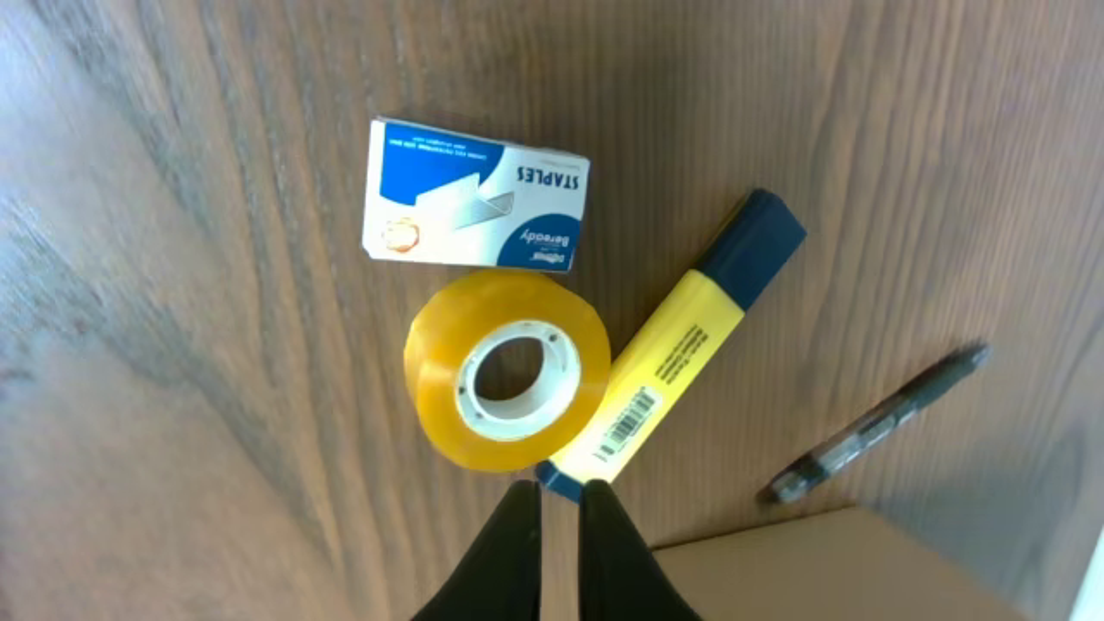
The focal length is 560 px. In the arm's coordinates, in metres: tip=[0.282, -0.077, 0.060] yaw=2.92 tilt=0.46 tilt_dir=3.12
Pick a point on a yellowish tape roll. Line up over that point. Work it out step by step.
Yellowish tape roll: at (501, 307)
Spot straight below the gripper: (458, 374)
Offset right in the image ≈ 0.012 m
Offset up in the image ≈ 0.016 m
Image right, in the arm's axes = (cos(yaw), sin(yaw)) = (cos(2.92), sin(2.92)) = (-0.976, 0.220)
Image up, in the arm's axes = (-sin(yaw), cos(yaw)) = (-0.220, -0.976)
Move = offset right × image right + offset up × image up = 0.012 × (-0.976, 0.220) + 0.016 × (-0.220, -0.976) = (-0.015, -0.013) m
Target = tip + move = (0.282, -0.077) + (-0.015, -0.013) = (0.267, -0.090) m
Length of the move = √((-0.015)² + (-0.013)²) = 0.01985 m
Lined up before moving (within 0.02 m)? 0.01985 < 0.02, so yes
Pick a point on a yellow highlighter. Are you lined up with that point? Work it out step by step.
Yellow highlighter: at (680, 337)
Spot straight below the gripper: (458, 374)
Offset right in the image ≈ 0.070 m
Offset up in the image ≈ -0.003 m
Image right, in the arm's axes = (cos(yaw), sin(yaw)) = (cos(2.92), sin(2.92)) = (-0.976, 0.220)
Image up, in the arm's axes = (-sin(yaw), cos(yaw)) = (-0.220, -0.976)
Move = offset right × image right + offset up × image up = 0.070 × (-0.976, 0.220) + (-0.003) × (-0.220, -0.976) = (-0.068, 0.018) m
Target = tip + move = (0.282, -0.077) + (-0.068, 0.018) = (0.214, -0.059) m
Length of the move = √((-0.068)² + 0.018²) = 0.070 m
Lined up (within 0.02 m)? 0.070 ≥ 0.02, so no
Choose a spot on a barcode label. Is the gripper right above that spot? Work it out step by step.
Barcode label: at (646, 399)
Spot straight below the gripper: (458, 374)
Offset right in the image ≈ 0.059 m
Offset up in the image ≈ -0.022 m
Image right, in the arm's axes = (cos(yaw), sin(yaw)) = (cos(2.92), sin(2.92)) = (-0.976, 0.220)
Image up, in the arm's axes = (-sin(yaw), cos(yaw)) = (-0.220, -0.976)
Move = offset right × image right + offset up × image up = 0.059 × (-0.976, 0.220) + (-0.022) × (-0.220, -0.976) = (-0.053, 0.034) m
Target = tip + move = (0.282, -0.077) + (-0.053, 0.034) = (0.229, -0.043) m
Length of the move = √((-0.053)² + 0.034²) = 0.063 m
Lined up (within 0.02 m)? 0.063 ≥ 0.02, so no
